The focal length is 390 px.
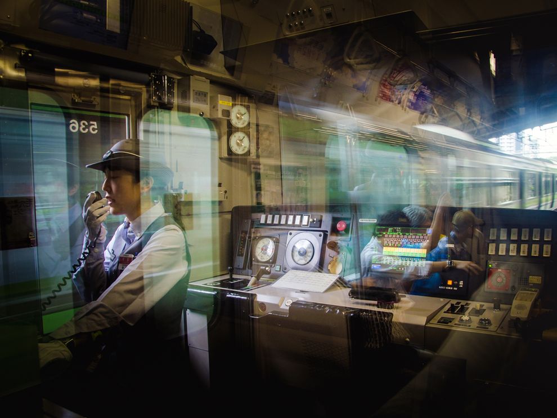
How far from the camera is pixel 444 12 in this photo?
2730 mm

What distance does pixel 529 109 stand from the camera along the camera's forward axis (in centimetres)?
355

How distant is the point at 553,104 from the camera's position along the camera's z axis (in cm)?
344

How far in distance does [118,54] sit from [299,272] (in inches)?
83.0

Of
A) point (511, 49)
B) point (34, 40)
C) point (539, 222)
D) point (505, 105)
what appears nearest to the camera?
point (34, 40)

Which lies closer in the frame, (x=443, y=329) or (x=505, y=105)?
(x=443, y=329)

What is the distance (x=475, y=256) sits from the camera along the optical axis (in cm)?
268

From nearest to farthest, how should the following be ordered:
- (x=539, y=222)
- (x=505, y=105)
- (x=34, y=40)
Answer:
(x=34, y=40)
(x=539, y=222)
(x=505, y=105)

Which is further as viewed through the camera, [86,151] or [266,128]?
[266,128]

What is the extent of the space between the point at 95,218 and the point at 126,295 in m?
0.55

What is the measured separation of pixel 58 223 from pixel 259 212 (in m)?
1.86

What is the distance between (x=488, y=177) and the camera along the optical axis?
479 cm

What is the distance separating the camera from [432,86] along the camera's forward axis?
13.2 ft

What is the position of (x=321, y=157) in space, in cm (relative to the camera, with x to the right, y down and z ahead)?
(46, -55, 413)

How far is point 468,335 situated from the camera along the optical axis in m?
2.21

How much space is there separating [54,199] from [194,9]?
188cm

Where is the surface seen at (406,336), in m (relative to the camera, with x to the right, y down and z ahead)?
(0.76, 0.75, 2.31)

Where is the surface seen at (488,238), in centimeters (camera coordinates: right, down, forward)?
(143, 20, 265)

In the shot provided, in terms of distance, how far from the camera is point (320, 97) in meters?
3.78

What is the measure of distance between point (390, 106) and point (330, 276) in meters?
1.94

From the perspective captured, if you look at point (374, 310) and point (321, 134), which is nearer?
point (374, 310)

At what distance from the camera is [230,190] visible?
3.88 meters

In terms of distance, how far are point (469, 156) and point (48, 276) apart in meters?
4.58
